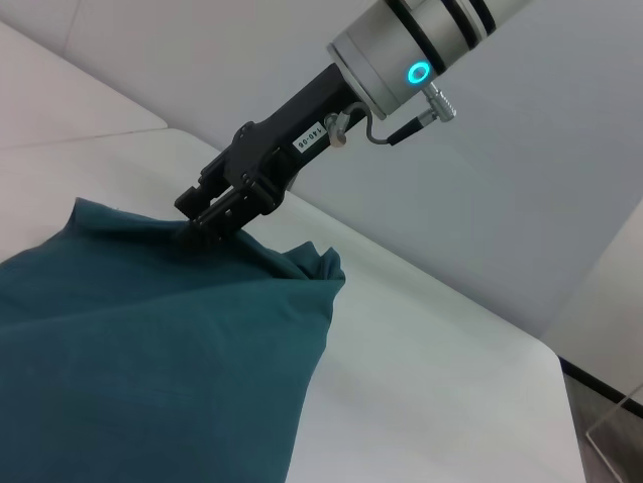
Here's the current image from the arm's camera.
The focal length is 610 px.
Say the depth of the shirt at pixel x=150, y=352. I need it in m.
approximately 0.39 m
Say the depth of the surface at x=504, y=393. I need it in m.
approximately 0.60 m
Say the depth of the surface at x=585, y=166. I need it in m.
approximately 0.73 m
Say the depth of the surface at x=319, y=218. I need it in m.
approximately 0.79 m
Say the depth of the surface at x=97, y=230. I need it in m.
approximately 0.49 m
Say the depth of the surface at x=532, y=219. I need it in m.
approximately 0.76 m
From the camera, how far is the surface at x=528, y=62 (m)?
approximately 0.72 m
What distance separates the surface at x=204, y=384 from the camera (m)?
approximately 0.39 m
